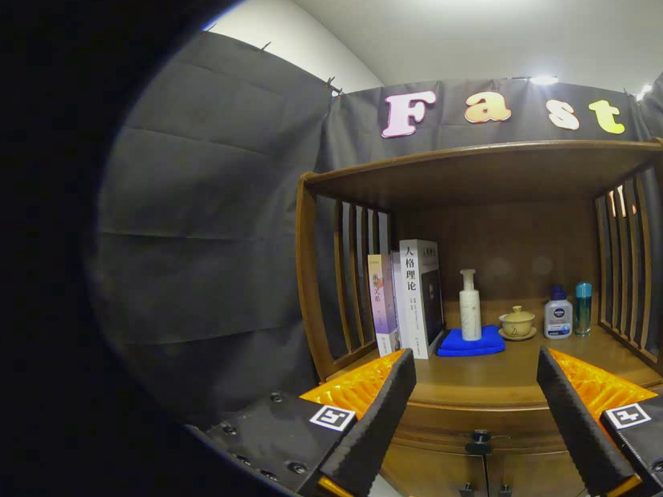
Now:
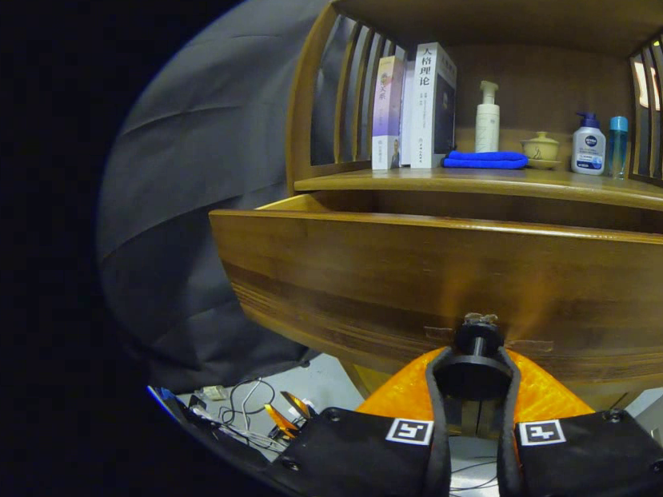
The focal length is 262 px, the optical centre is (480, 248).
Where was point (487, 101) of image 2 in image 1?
[467, 287]
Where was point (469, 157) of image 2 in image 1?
[457, 346]
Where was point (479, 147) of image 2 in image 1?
[465, 330]
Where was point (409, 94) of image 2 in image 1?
[399, 293]
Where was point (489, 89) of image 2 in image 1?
[468, 275]
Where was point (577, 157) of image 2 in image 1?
[548, 327]
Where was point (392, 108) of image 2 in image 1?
[387, 308]
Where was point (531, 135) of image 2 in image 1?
[508, 308]
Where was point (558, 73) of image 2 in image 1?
[528, 236]
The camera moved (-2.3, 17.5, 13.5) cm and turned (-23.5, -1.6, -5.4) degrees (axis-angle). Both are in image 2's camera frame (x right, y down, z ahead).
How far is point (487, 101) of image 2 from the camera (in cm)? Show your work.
In image 1: (467, 287)
Lens distortion: too large to triangulate
Depth ≈ 41.8 cm
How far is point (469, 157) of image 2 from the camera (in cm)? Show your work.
In image 1: (457, 346)
Lens distortion: too large to triangulate
Depth ≈ 39.5 cm
